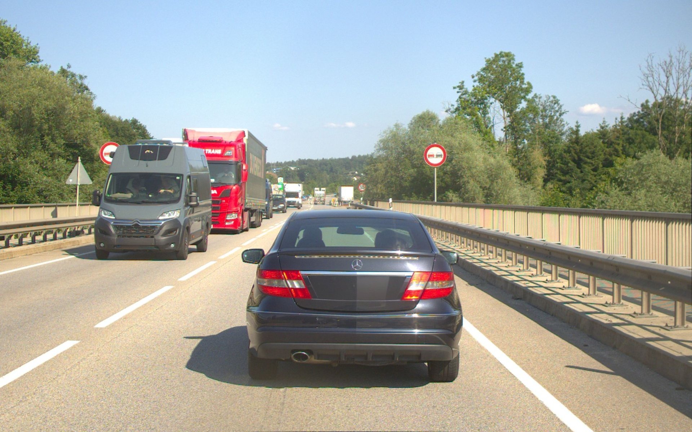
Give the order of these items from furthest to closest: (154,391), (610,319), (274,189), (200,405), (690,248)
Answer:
1. (274,189)
2. (690,248)
3. (610,319)
4. (154,391)
5. (200,405)

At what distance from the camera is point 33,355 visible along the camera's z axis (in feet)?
37.6

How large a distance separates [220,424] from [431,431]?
1.40 meters

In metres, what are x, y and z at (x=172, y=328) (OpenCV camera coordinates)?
(-1.92, 1.30, 13.86)

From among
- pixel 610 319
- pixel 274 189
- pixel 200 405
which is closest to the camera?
pixel 200 405

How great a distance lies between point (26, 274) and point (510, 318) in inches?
417

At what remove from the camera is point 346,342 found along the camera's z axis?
27.3ft

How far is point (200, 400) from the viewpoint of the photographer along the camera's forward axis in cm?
905

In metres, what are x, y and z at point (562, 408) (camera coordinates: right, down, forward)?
(1.56, 1.40, 8.83)

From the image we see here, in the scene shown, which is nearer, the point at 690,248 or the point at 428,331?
the point at 428,331

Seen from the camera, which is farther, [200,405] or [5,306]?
[5,306]

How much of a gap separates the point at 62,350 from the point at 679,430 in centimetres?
613

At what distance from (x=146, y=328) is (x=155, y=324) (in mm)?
455

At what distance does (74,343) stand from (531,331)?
16.5 feet

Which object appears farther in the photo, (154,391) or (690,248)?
(690,248)

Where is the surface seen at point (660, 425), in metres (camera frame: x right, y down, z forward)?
(2.12, 1.42, 8.27)

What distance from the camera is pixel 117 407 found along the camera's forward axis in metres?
8.79

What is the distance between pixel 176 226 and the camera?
1093 inches

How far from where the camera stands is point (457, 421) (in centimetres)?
836

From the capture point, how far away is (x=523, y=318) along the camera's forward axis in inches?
600

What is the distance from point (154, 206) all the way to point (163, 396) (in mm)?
19029

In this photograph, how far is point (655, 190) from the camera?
70160 mm

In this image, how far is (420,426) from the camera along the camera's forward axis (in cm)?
822
